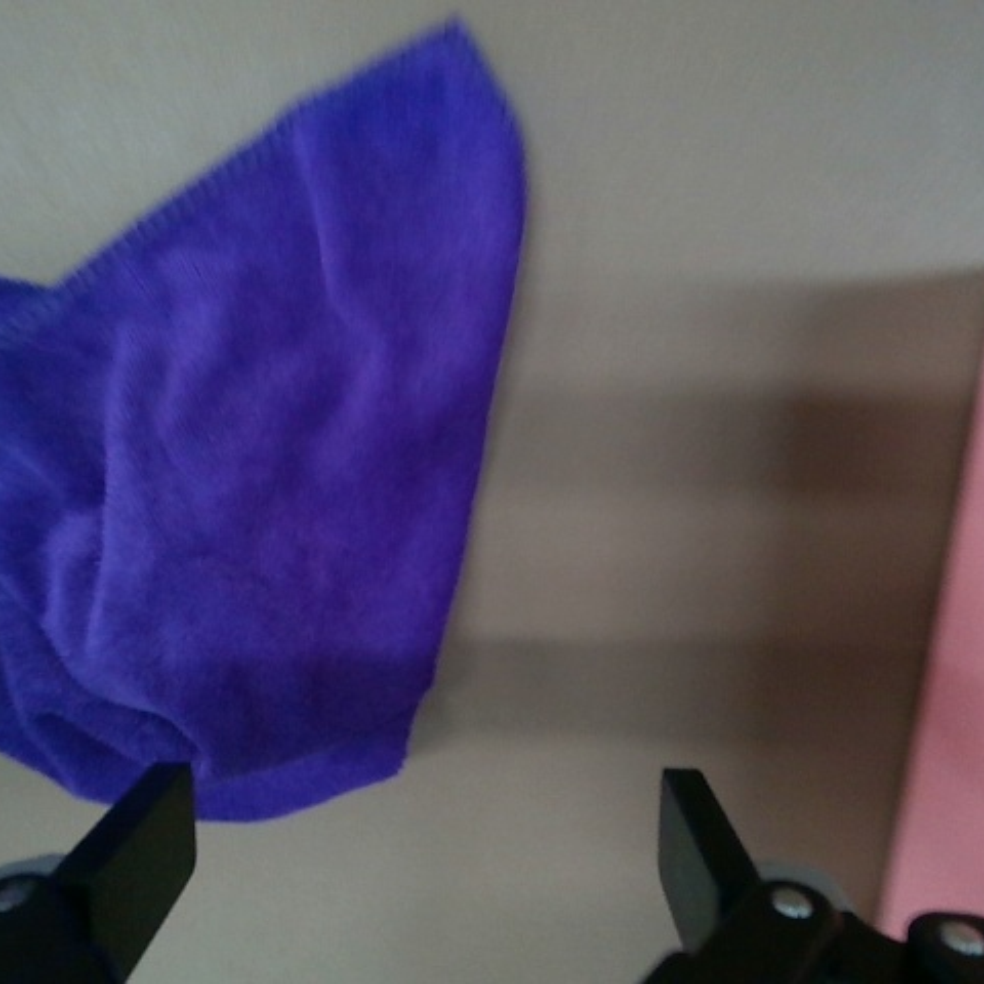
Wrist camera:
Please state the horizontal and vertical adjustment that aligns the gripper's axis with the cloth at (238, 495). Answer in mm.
left 54, up 54

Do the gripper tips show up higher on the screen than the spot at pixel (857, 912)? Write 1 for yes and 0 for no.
1

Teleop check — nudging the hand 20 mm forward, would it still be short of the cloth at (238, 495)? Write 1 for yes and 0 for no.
1

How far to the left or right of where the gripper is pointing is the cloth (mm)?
left 54

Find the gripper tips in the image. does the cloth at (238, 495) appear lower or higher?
higher

